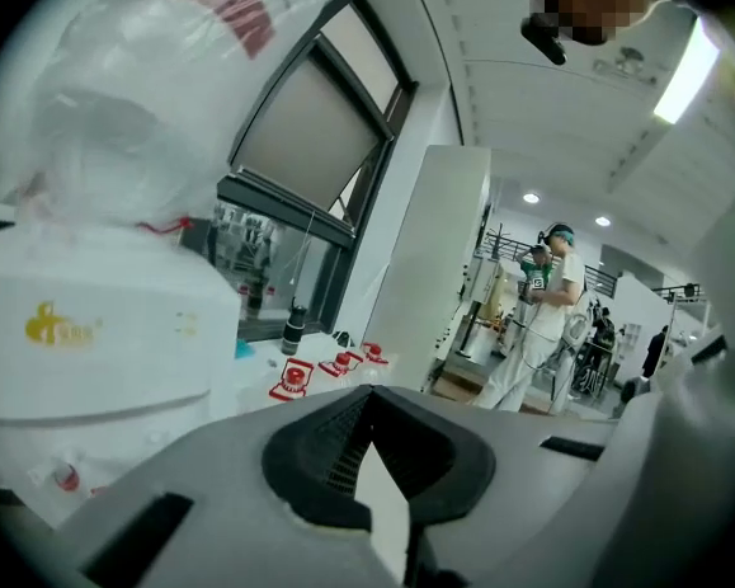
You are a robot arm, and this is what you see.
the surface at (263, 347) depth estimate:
878 mm
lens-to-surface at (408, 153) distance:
1125 mm
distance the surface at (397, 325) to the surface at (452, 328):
905 mm
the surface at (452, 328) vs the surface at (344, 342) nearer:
the surface at (344, 342)
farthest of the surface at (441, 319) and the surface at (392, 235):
the surface at (392, 235)
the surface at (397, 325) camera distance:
1106 mm
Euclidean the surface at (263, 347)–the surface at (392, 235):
975 mm
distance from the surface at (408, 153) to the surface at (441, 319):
1135 mm
